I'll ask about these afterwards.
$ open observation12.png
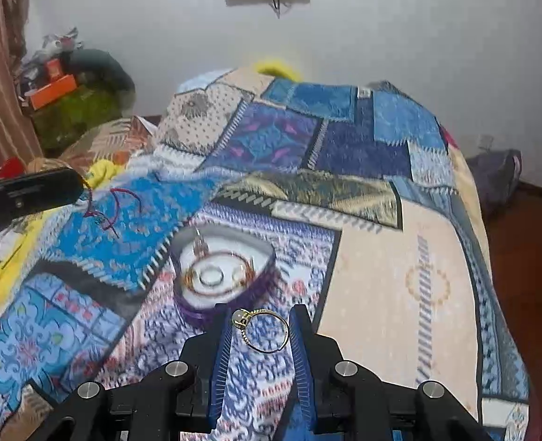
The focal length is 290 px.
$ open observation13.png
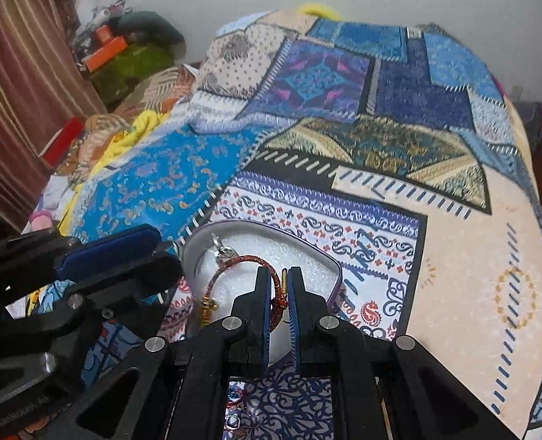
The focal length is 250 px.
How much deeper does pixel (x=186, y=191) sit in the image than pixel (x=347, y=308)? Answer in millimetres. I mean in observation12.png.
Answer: 180 millimeters
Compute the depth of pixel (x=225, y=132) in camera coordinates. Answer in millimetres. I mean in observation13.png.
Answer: 352 millimeters
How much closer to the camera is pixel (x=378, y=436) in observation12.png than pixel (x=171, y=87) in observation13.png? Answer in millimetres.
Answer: 787 millimeters
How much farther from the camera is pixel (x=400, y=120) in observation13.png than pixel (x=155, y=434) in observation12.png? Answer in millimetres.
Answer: 263 millimeters
